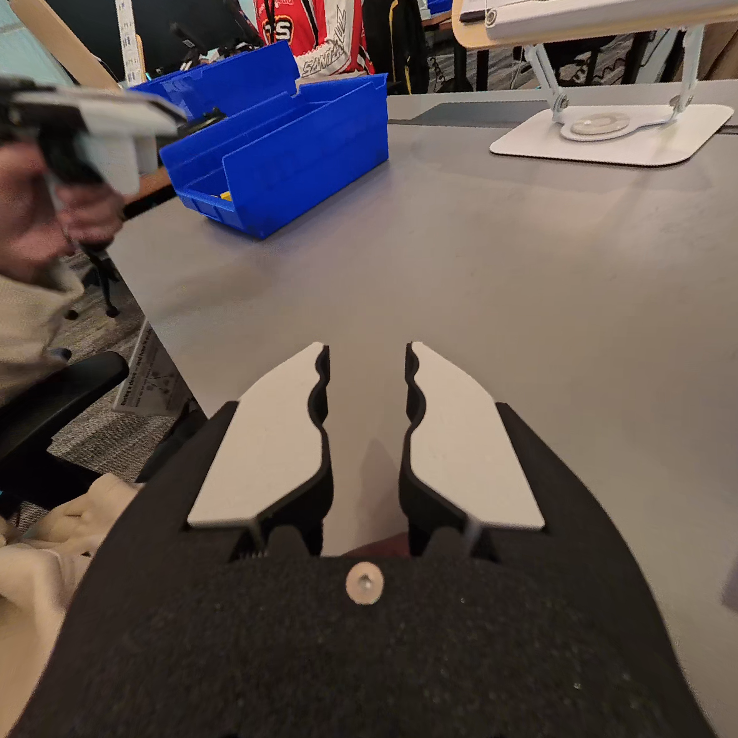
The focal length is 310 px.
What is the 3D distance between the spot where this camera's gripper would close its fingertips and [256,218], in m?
0.345

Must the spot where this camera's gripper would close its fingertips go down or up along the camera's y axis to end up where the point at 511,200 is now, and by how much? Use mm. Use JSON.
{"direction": "up", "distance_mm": 178}

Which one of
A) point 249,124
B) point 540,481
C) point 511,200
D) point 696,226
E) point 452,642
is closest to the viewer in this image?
point 452,642

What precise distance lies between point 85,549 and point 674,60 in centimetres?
291.6

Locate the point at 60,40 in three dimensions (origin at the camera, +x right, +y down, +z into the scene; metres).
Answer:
(-0.811, -0.864, 0.814)

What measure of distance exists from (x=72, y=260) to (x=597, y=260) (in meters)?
3.806

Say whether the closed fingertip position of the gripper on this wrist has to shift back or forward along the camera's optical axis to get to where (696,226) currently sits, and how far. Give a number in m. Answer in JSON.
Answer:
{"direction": "forward", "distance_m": 0.111}

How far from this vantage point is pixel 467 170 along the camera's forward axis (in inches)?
16.52

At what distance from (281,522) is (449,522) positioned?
0.117ft

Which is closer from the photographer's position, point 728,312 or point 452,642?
point 452,642

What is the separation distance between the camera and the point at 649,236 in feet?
0.854

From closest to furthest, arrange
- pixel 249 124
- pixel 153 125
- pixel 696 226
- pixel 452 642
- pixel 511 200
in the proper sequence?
pixel 452 642, pixel 153 125, pixel 696 226, pixel 511 200, pixel 249 124

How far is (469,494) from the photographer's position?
6.7cm

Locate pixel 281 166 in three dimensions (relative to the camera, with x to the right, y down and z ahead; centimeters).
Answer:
(-10.9, -25.3, 38.7)

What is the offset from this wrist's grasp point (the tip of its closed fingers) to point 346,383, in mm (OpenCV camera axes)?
(-16, 21, 91)

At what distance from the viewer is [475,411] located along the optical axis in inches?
3.53

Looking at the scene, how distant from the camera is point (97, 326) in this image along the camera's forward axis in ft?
6.295

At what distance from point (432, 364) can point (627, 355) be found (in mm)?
166

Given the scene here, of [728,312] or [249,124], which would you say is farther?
[249,124]

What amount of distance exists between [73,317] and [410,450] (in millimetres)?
2802

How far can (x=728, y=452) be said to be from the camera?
152 mm

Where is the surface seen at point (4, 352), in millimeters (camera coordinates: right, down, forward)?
(-343, -15, 291)

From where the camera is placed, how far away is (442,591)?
1.90 inches

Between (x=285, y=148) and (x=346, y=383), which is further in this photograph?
(x=285, y=148)

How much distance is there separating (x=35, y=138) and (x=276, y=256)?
0.208 m

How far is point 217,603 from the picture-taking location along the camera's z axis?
4.7cm

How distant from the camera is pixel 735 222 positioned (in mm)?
248
